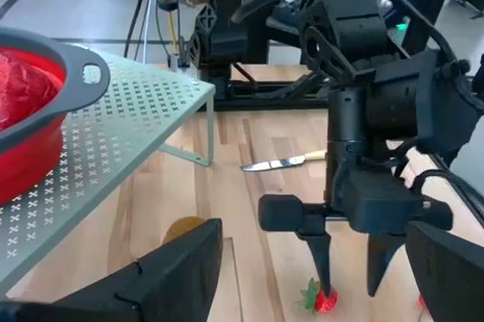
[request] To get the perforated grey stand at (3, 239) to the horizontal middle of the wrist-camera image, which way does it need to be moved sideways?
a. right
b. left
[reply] a
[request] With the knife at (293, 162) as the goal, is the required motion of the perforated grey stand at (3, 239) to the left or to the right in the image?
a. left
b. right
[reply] b
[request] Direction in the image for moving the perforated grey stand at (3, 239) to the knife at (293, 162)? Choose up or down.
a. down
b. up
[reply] b
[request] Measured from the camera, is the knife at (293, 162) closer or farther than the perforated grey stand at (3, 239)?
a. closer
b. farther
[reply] b
